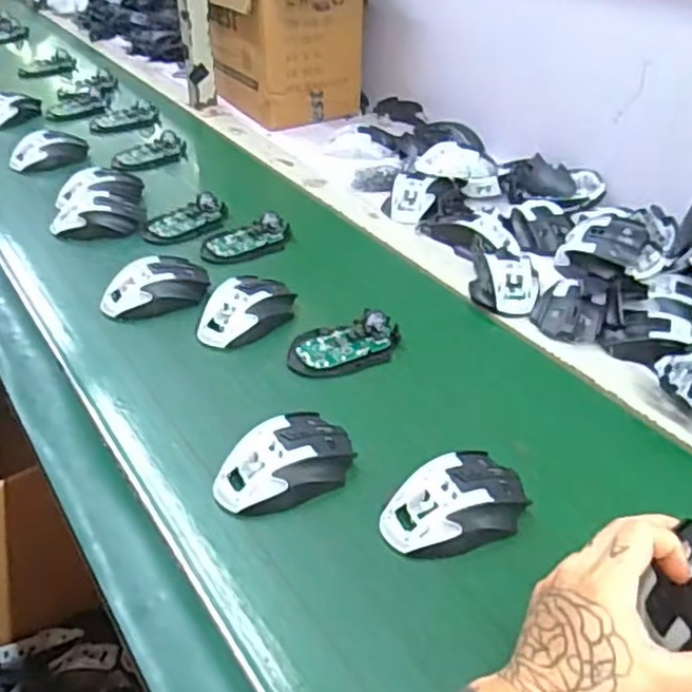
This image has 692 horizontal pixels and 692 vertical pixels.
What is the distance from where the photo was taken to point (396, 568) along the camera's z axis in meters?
0.52

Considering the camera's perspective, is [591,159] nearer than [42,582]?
No

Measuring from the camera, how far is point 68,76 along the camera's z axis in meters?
1.42

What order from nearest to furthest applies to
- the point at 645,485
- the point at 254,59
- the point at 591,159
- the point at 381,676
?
the point at 381,676, the point at 645,485, the point at 591,159, the point at 254,59

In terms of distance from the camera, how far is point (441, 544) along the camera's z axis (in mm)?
523

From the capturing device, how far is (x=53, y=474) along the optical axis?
0.56 m

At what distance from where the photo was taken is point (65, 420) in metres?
0.65

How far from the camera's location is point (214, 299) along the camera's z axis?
747 mm

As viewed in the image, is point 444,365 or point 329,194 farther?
point 329,194

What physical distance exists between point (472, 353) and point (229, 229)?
37.3 centimetres

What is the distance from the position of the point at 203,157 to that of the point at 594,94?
22.58 inches

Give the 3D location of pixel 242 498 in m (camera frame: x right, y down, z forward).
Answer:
(-0.080, 0.117, 0.555)

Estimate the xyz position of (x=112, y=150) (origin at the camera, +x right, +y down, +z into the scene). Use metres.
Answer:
(-0.367, -0.307, 1.131)

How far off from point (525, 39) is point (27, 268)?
0.73 metres

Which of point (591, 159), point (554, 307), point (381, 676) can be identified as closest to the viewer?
point (381, 676)

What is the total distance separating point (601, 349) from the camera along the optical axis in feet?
2.35

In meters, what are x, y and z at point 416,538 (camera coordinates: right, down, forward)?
(0.051, 0.141, 0.527)

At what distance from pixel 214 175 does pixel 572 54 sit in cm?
52.2

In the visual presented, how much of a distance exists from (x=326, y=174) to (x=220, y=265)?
0.29 meters

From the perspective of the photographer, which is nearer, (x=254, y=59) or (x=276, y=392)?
(x=276, y=392)

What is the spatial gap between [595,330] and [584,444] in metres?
0.16

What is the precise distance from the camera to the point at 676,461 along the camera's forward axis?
1.951 feet

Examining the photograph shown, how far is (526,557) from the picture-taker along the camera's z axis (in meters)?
0.52
